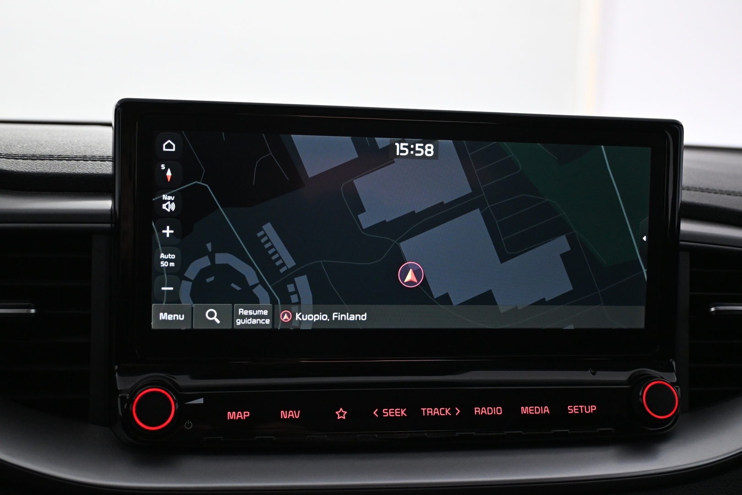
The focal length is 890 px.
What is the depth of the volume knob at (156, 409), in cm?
39.1
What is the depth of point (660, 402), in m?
0.427
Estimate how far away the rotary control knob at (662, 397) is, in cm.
43.3
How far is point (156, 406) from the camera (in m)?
0.386
